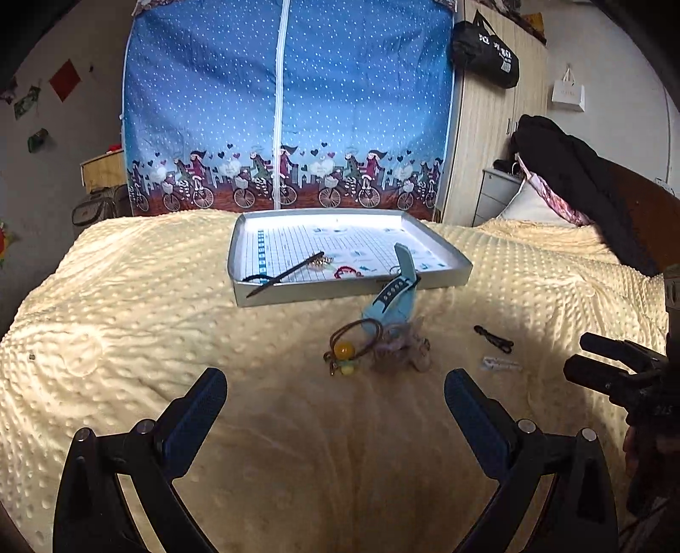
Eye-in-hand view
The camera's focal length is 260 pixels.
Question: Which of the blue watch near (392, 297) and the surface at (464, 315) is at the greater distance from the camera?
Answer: the surface at (464, 315)

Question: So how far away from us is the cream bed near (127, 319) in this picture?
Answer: 21.6 centimetres

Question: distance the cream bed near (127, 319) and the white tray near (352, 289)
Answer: 27.0 centimetres

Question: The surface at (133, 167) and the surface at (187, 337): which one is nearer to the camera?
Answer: the surface at (187, 337)

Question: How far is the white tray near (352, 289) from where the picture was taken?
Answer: 32.1 centimetres

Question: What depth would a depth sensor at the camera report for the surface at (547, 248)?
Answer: 62.1 centimetres

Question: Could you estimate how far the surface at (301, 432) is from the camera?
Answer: 14.7 centimetres

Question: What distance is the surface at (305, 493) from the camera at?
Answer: 10.9 centimetres

